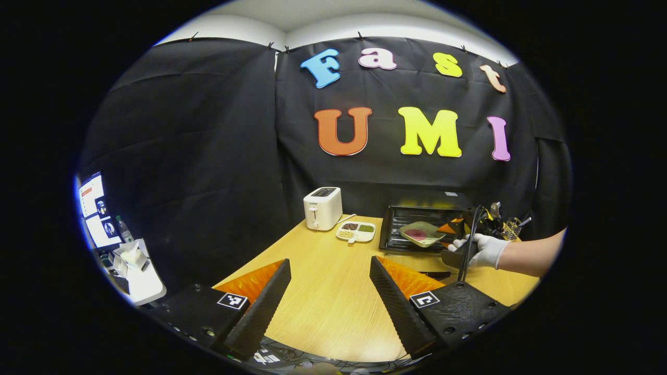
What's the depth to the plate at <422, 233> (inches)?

The depth is 18.8 in.

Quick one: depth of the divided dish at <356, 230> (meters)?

It's roughly 0.626 m from the lens.

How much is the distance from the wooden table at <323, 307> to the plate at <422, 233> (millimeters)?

approx 395 mm

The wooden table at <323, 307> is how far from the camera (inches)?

11.7 in.

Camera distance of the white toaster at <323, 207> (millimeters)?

It's 613 mm away.

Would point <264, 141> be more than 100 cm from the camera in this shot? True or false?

False.

